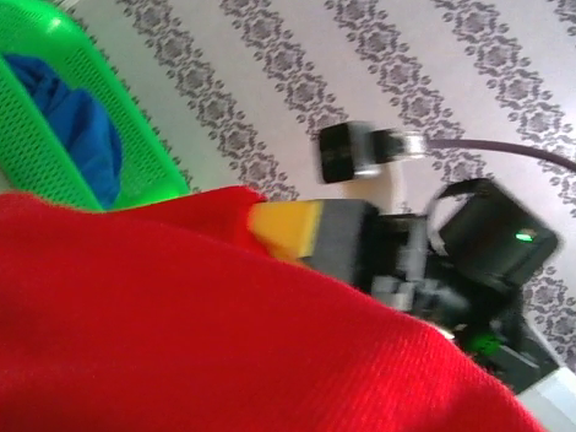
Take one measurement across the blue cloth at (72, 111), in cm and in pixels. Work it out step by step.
True size ≈ 20.4 cm
Edge pixels: (38, 58), (119, 182)
Apparent size = sqrt((119 - 38)^2 + (182 - 58)^2) = 148 px
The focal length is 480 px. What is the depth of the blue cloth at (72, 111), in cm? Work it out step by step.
Distance = focal length * true size / apparent size = 480 * 20.4 / 148 = 66.2 cm
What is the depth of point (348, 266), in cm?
28.1
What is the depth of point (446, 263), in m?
0.335
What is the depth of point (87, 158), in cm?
60.3
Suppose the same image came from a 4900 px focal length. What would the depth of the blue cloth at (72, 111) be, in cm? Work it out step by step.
Distance = focal length * true size / apparent size = 4900 * 20.4 / 148 = 675.4 cm
